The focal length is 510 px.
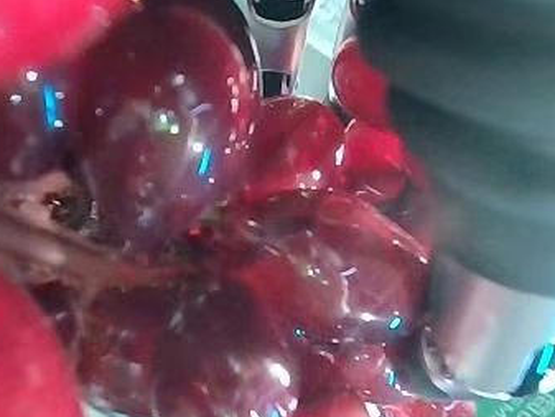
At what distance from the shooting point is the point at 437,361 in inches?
3.12

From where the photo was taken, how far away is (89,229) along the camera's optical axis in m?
0.076

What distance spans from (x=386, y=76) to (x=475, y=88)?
11 mm

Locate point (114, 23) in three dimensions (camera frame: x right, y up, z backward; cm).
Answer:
(-2.1, 2.3, -6.6)

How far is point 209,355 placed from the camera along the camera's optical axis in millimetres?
70

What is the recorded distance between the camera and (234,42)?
0.074 meters

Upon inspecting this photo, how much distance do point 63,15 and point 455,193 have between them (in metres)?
0.045

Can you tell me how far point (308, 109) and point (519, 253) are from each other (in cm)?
5.5

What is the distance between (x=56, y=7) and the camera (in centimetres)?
4.8

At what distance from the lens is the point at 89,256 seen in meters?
0.077

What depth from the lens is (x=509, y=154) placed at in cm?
5.5

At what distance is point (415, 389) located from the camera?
8.4 cm

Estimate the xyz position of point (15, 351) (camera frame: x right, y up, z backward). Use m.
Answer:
(-0.032, -0.018, -0.060)

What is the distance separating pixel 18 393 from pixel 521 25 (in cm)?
6.3

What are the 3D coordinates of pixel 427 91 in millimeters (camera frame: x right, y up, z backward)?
(15, 12, -57)

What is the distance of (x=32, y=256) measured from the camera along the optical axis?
0.245 feet
